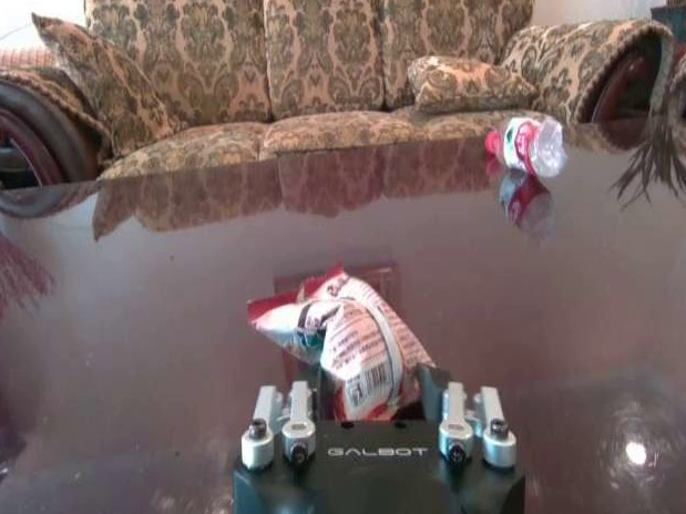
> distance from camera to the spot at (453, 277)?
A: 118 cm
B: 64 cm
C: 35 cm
C
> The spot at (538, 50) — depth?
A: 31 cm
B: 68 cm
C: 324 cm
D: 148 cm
D
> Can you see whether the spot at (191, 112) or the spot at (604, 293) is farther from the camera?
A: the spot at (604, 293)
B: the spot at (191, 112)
B
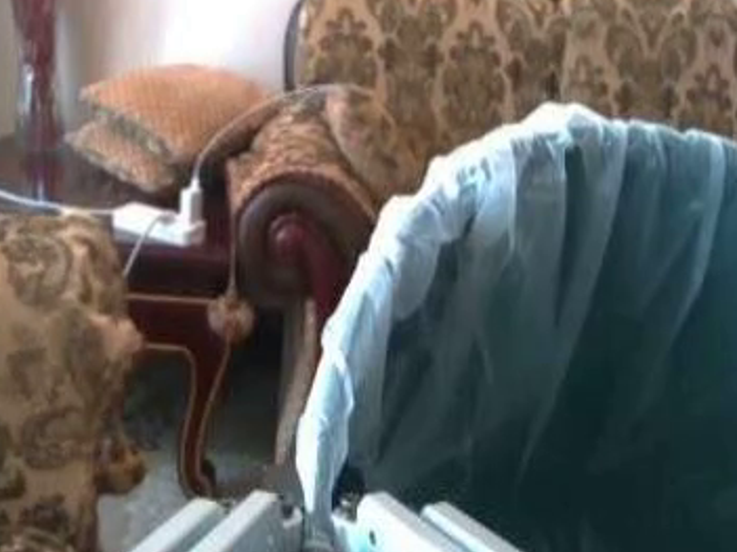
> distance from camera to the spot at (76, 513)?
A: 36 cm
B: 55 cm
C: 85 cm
C
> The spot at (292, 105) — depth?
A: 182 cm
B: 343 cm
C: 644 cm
A
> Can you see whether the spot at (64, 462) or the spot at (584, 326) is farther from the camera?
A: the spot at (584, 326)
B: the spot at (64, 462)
B
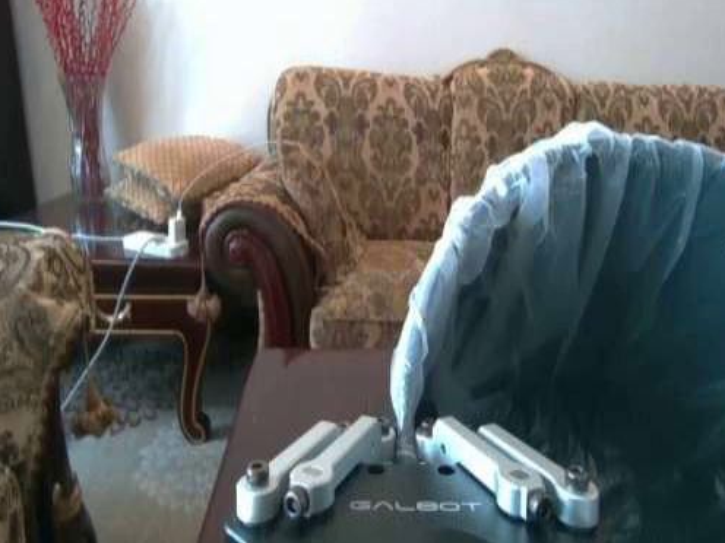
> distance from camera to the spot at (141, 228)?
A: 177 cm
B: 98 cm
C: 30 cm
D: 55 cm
A
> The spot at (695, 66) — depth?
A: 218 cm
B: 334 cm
A
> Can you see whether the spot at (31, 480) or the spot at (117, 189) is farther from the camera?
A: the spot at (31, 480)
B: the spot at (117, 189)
B
